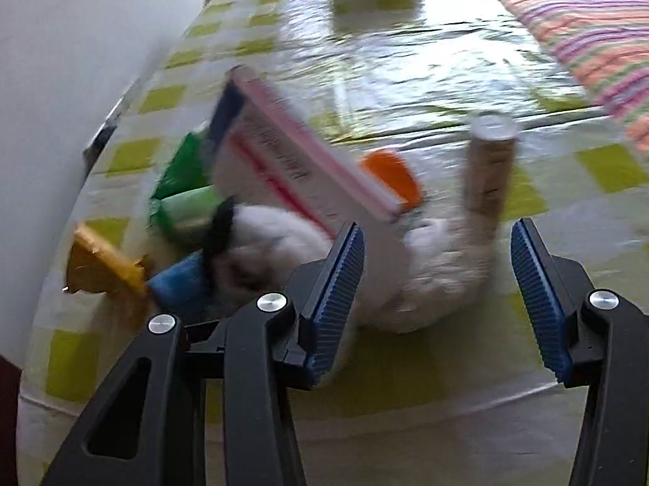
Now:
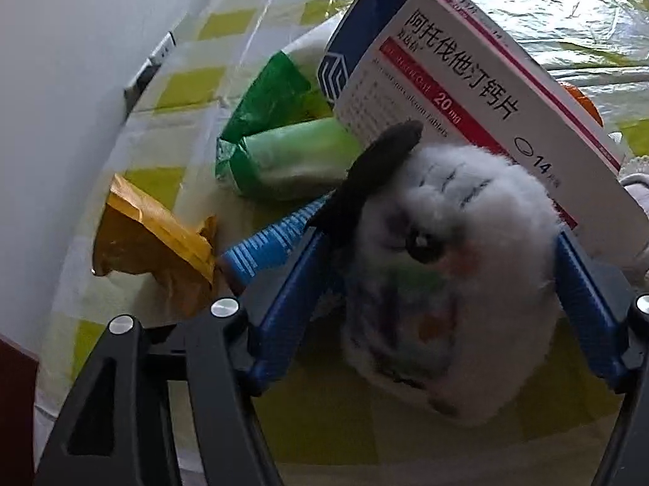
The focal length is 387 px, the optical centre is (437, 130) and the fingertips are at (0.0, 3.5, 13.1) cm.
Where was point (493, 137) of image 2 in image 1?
[299, 198]
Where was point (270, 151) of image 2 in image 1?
[180, 207]
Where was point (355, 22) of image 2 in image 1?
[217, 119]
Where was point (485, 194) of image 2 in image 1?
[276, 248]
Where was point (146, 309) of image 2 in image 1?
[102, 320]
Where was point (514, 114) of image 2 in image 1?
[309, 182]
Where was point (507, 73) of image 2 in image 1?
[306, 154]
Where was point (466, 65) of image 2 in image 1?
[279, 149]
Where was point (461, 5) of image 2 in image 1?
[275, 106]
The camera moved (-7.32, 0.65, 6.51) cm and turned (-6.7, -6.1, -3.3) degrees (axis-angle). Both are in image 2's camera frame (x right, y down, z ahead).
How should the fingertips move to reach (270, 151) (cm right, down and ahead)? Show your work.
In image 1: (180, 207)
Lens distortion: too large to triangulate
Depth ≈ 18.0 cm
Right of the camera ≈ -8.3 cm
Down from the camera ≈ 1.0 cm
Offset = (right, down, depth) - fingertips = (-8.3, 1.0, 18.0) - (0.0, 3.5, 13.1) = (-8.3, -2.5, 4.9) cm
Between the fingers? no
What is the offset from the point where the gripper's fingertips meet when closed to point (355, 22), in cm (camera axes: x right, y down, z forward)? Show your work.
In image 1: (217, 119)
Lens distortion: too large to triangulate
Depth ≈ 15.4 cm
Right of the camera ≈ -3.4 cm
Down from the camera ≈ -4.5 cm
Offset = (right, down, depth) - fingertips = (-3.4, -4.5, 15.4) - (0.0, 3.5, 13.1) = (-3.4, -8.0, 2.3) cm
Between the fingers? no
